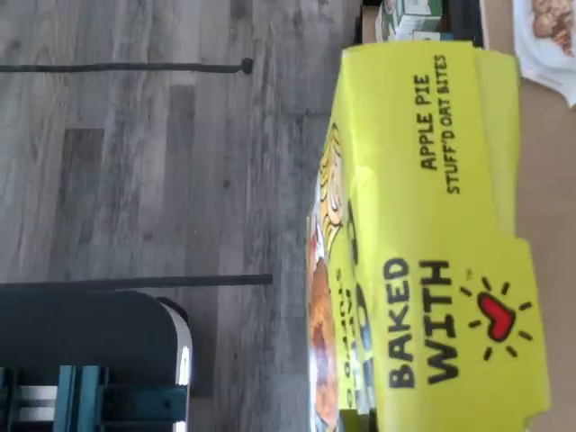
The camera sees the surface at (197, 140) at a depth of 1118 mm.
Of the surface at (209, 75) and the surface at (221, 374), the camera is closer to the surface at (221, 374).
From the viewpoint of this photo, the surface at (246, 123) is 1127 mm away.
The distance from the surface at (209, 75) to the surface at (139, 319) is 653 mm.
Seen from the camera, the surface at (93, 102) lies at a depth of 1148 mm.
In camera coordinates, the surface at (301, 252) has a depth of 1045 mm.
